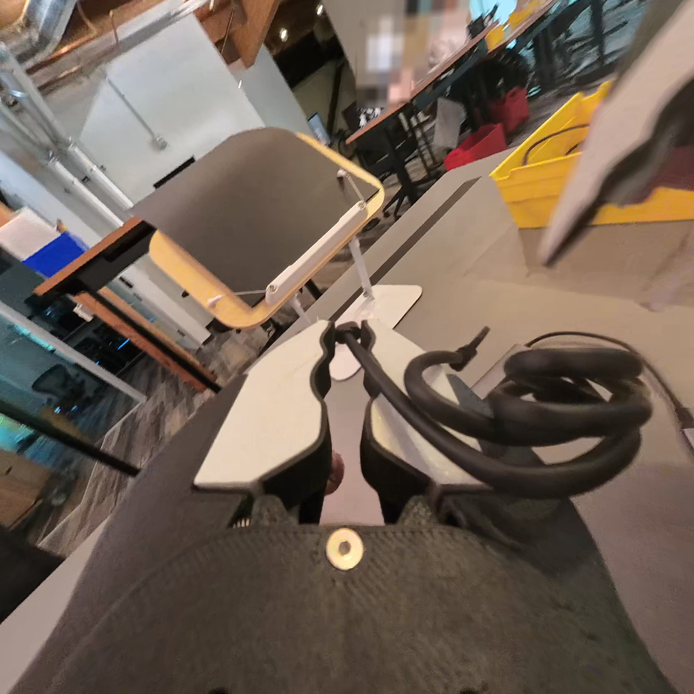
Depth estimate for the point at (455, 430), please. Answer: Somewhere near 2.9 inches.
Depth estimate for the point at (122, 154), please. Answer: Somewhere near 138.8 inches.
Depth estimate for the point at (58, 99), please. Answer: Somewhere near 124.8 inches.
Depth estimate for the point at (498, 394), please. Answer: Somewhere near 2.5 inches.
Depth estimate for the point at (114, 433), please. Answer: Somewhere near 135.7 inches.
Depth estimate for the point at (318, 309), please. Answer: Somewhere near 28.8 inches.
